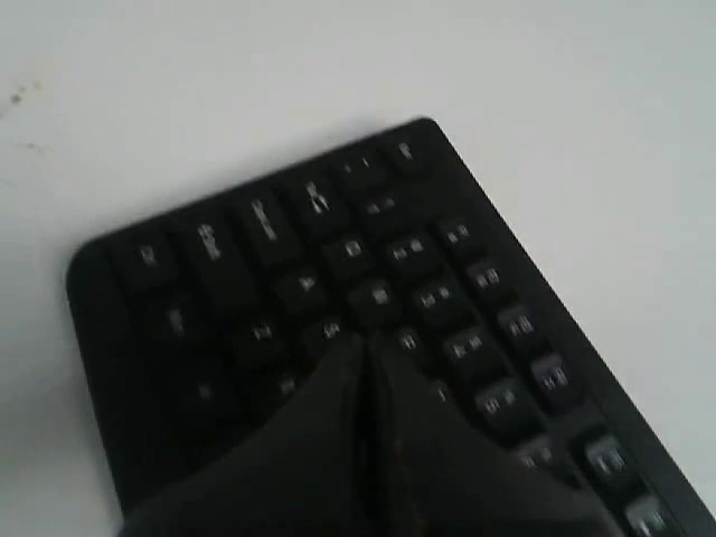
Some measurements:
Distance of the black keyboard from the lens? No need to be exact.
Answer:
about 7 in
